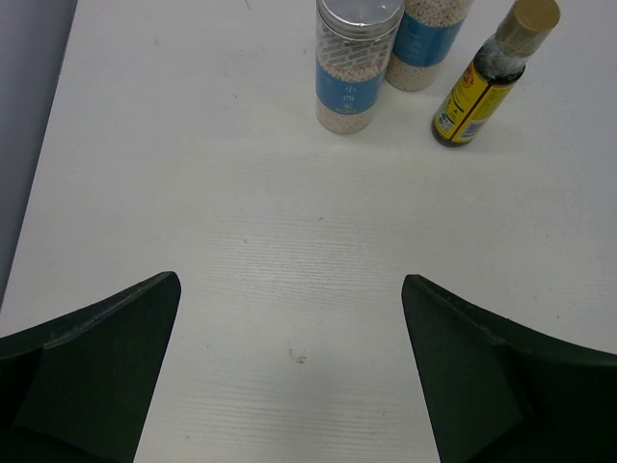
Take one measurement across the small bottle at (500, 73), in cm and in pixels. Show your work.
Actual span ≈ 3.5 cm
Edges: (475, 55), (514, 84)
Apparent span = √((514 − 475)² + (84 − 55)²) = 49 px
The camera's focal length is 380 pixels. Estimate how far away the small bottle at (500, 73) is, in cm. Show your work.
Distance from the camera = focal length × actual span / apparent span = 380 × 3.5 / 49 = 27.1 cm
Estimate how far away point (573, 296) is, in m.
0.332
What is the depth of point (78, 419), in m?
0.084
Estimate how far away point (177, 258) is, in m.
0.349
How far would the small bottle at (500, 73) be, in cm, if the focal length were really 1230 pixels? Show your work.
Distance from the camera = focal length × actual span / apparent span = 1230 × 3.5 / 49 = 87.9 cm
